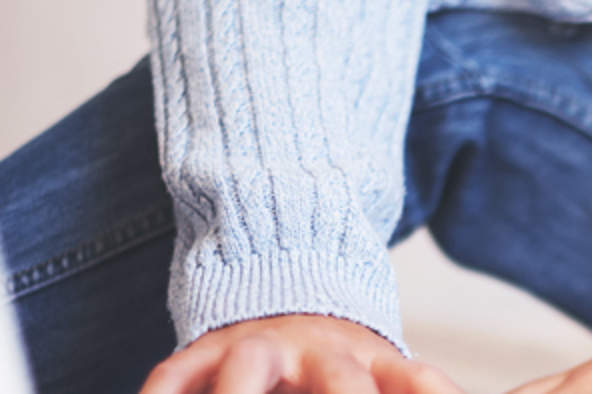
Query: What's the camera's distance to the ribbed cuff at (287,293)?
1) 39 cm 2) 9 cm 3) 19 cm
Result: 1
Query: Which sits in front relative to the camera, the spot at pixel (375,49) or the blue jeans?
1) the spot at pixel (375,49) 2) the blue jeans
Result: 1
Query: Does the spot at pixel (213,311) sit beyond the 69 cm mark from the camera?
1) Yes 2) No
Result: 2
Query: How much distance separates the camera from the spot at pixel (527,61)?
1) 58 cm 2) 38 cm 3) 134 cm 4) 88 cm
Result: 1
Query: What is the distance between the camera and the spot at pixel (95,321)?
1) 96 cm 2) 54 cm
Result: 2
